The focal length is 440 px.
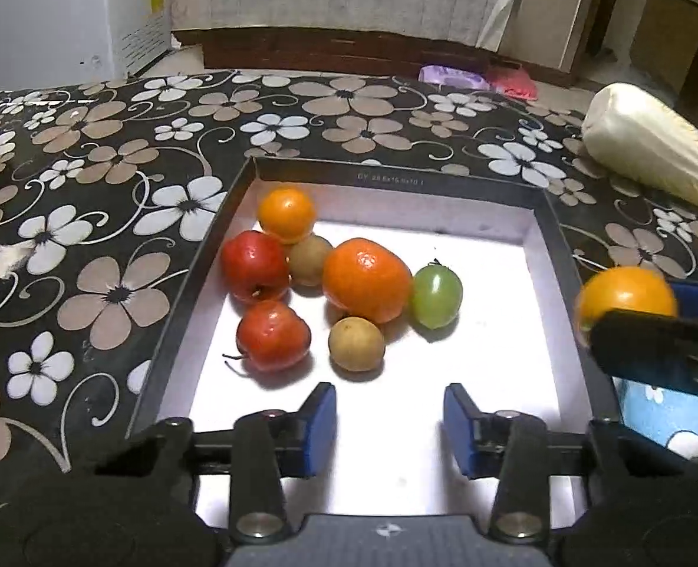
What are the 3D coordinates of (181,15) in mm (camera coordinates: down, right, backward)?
(-1287, -839, -1729)

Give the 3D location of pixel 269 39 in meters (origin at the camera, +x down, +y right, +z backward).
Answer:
(-0.952, -0.331, -1.519)

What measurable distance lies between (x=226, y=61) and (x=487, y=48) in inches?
40.91

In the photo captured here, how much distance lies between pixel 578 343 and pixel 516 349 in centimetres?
3.5

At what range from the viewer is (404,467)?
0.165 m

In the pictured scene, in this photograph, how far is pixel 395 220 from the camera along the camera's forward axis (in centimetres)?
26.1

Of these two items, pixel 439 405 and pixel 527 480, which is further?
pixel 439 405

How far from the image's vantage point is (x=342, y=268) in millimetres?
189

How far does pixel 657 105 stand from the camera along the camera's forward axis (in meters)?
0.302

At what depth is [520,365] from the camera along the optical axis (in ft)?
0.657

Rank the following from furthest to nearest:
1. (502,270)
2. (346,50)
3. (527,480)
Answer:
(346,50) > (502,270) > (527,480)

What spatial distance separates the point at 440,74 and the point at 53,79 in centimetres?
157.6

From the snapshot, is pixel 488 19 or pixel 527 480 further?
pixel 488 19

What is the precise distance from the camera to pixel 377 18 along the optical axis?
1422 mm

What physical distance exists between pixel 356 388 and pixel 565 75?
221.3cm

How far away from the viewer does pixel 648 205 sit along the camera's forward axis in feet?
1.065

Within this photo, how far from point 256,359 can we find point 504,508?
13.1cm

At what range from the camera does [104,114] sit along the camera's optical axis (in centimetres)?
37.2

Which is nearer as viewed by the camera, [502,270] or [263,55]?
[502,270]

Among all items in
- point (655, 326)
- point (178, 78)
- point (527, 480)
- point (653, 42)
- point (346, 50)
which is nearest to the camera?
point (527, 480)

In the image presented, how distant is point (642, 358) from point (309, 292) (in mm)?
164

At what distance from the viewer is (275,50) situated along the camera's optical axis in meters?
1.552

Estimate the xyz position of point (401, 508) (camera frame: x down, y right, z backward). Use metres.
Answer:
(0.086, 0.019, -0.153)
